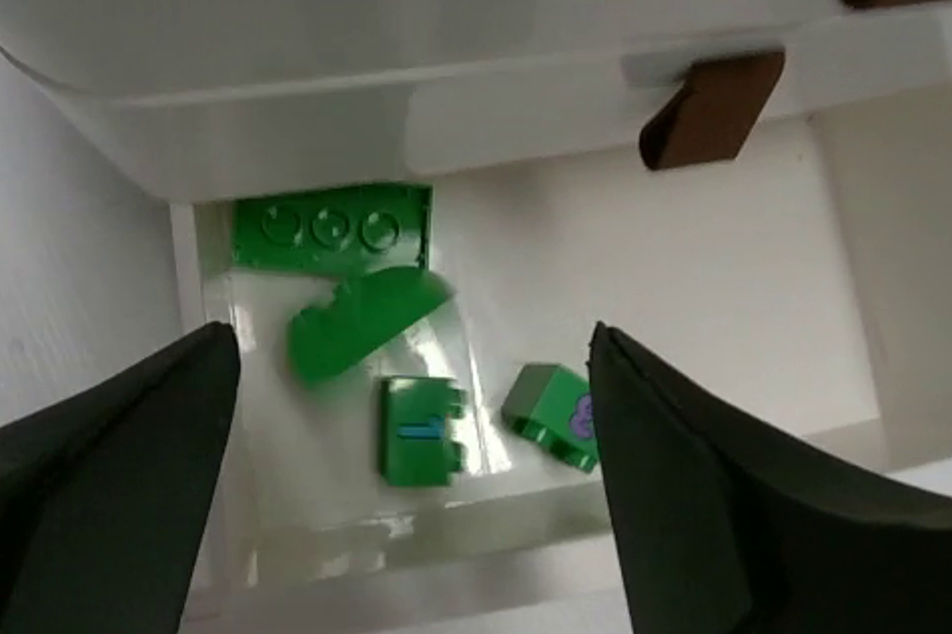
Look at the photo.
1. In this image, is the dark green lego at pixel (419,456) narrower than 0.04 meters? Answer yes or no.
yes
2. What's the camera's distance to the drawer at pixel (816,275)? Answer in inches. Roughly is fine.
approx. 12 inches
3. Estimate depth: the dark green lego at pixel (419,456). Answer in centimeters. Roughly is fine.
approx. 25 centimeters
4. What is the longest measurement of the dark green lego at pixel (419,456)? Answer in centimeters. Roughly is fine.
approx. 3 centimeters
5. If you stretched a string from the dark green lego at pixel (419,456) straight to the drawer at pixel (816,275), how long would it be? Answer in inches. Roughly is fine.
approx. 7 inches
